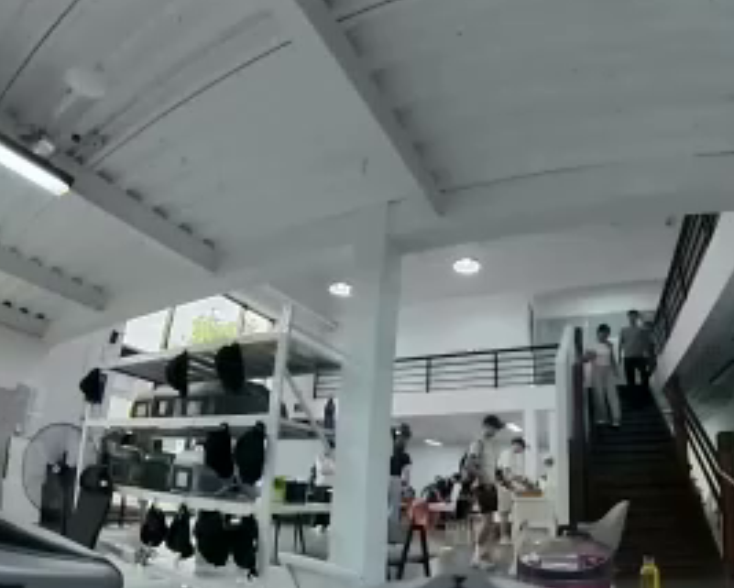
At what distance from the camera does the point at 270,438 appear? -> ~1.8 meters.
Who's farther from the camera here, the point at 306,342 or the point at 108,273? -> The point at 108,273.
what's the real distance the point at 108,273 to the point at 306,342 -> ~2.9 meters.
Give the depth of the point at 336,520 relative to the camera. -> ~2.0 meters.
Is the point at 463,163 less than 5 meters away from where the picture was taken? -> Yes.
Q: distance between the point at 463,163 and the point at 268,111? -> ~1.1 meters.
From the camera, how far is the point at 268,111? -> ~2.2 meters.
